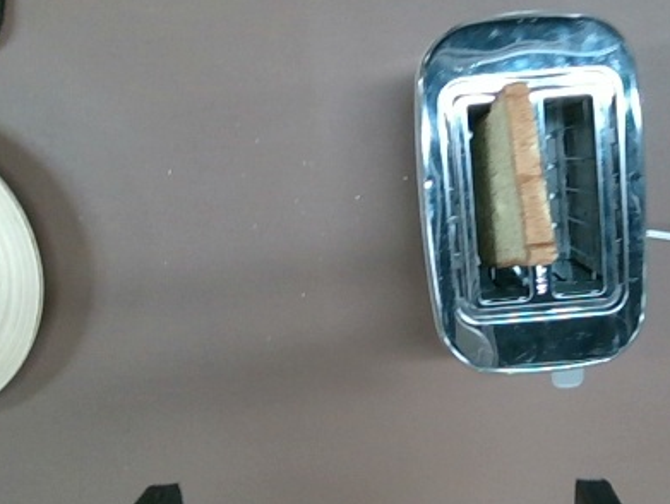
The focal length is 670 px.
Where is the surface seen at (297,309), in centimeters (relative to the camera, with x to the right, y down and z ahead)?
(-3.5, 5.6, 65.7)

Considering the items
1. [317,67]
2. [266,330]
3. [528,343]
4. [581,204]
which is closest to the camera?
[528,343]

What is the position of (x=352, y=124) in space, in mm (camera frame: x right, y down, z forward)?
(18, -119, 625)

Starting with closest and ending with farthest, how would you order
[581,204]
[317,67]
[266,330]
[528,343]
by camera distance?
1. [528,343]
2. [581,204]
3. [317,67]
4. [266,330]

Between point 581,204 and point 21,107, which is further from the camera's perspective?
point 21,107

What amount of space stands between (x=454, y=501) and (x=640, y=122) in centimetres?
42.4

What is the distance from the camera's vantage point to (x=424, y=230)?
459 mm

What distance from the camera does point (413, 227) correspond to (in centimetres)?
63.0

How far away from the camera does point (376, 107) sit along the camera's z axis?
619 millimetres

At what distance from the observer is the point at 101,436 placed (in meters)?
0.70

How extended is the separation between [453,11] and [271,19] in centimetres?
16.7

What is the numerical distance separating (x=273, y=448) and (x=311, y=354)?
0.349ft

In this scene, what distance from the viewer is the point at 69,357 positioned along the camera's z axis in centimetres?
69.7

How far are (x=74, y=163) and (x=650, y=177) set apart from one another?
54.8 cm

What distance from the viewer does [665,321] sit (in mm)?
607

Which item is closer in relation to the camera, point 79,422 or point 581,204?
point 581,204

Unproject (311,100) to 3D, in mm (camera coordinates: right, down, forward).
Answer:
(-21, -141, 627)

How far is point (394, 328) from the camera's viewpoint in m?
0.65

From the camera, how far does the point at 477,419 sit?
2.124ft

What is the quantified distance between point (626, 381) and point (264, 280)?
0.37 meters

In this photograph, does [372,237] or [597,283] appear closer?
[597,283]

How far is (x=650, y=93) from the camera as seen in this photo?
581 mm

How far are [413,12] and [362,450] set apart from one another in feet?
1.40
